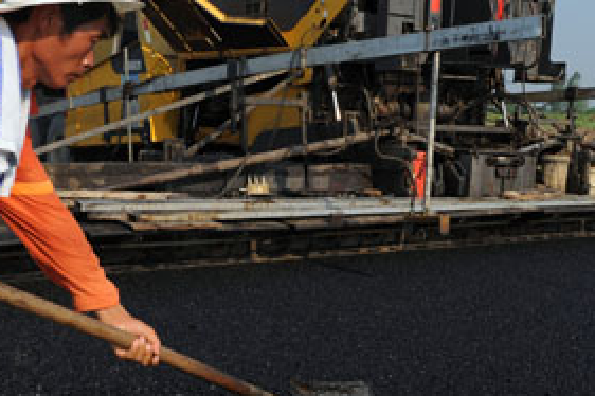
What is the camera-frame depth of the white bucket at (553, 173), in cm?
777.7
